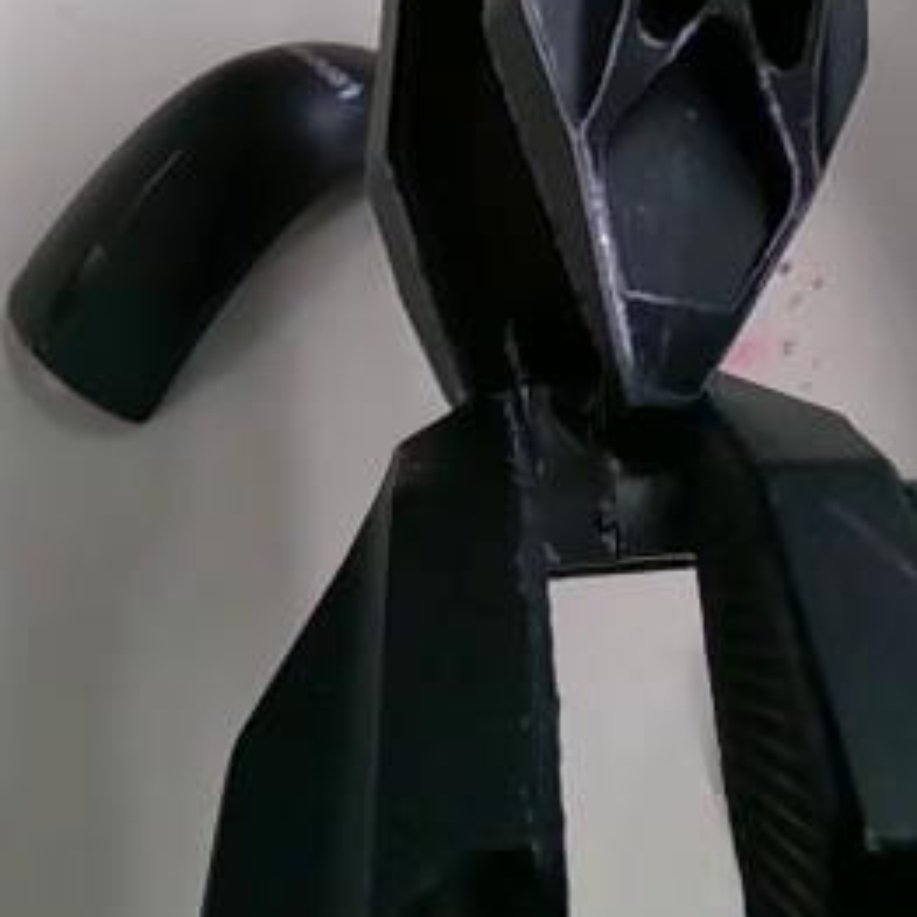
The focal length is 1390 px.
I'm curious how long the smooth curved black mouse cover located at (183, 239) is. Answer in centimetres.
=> 9.6 centimetres
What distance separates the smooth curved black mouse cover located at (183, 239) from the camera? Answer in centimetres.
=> 29.2 centimetres
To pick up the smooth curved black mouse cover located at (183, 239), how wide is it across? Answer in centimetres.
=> 4.1 centimetres
